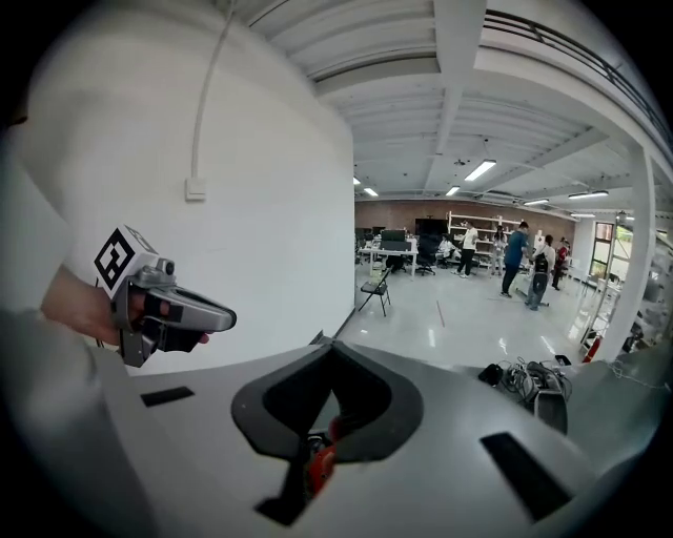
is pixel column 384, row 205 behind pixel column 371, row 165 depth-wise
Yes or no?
Yes

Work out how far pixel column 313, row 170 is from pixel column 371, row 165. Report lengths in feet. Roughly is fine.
About 9 feet

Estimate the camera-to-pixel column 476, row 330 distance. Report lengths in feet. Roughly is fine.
About 6 feet

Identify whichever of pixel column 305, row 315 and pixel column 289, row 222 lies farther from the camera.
Pixel column 305, row 315

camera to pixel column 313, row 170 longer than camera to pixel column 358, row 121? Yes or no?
No

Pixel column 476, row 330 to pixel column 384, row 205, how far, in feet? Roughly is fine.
About 14 feet

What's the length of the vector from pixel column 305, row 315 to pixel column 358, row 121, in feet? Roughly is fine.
About 8 feet

